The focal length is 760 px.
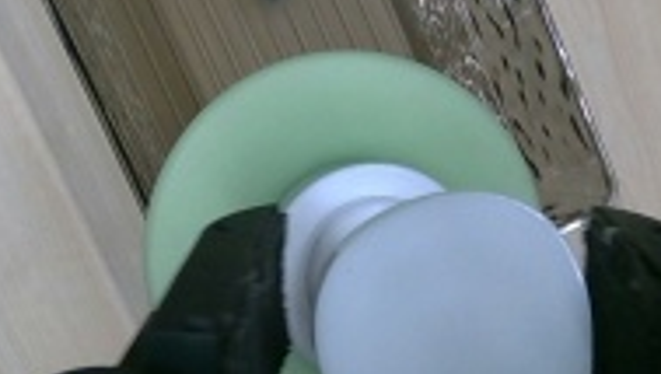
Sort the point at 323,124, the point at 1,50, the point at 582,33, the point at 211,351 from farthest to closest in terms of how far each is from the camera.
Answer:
the point at 582,33, the point at 1,50, the point at 323,124, the point at 211,351

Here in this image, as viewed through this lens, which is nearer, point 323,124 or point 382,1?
point 323,124

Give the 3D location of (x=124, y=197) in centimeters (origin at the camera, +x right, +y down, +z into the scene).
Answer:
(-8.6, 0.5, 32.4)

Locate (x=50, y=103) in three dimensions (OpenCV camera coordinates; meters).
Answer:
(-0.114, -0.034, 0.320)

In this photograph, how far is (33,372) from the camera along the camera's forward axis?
0.322 metres

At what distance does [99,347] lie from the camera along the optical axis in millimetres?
324

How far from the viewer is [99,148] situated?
0.322 meters

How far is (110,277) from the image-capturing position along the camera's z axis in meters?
0.324

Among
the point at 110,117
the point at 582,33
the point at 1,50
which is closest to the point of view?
the point at 110,117

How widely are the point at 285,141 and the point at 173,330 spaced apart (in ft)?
0.262

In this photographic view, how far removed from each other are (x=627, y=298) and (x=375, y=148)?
3.00 inches

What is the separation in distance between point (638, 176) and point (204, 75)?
20.3cm

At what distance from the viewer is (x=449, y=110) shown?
15.7 cm

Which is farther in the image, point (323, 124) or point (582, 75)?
point (582, 75)

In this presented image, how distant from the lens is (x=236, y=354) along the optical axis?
77 mm

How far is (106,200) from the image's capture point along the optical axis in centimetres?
32.3

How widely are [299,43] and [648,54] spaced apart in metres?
0.163

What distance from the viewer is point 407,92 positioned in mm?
153

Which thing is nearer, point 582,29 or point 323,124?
point 323,124

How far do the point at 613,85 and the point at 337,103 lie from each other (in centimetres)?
23.8

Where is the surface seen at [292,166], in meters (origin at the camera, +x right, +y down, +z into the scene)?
(-0.007, -0.004, 0.153)

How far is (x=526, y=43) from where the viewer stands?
0.284m

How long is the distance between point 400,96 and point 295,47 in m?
0.183
